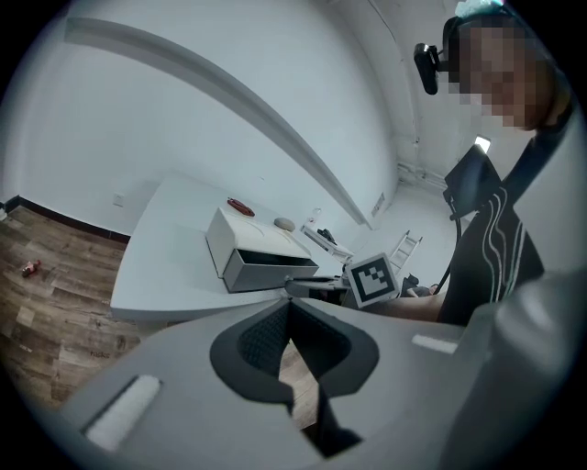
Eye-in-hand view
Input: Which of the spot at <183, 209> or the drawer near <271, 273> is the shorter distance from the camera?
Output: The closer one is the drawer near <271, 273>.
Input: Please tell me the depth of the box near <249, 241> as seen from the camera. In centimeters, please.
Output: Around 25.0cm.
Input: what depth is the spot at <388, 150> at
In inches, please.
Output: The depth is 79.5in.
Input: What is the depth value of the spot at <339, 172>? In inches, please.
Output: 62.2in from the camera.
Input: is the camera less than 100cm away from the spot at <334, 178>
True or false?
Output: False.
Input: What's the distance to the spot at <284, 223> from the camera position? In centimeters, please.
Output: Close to 86.9cm.
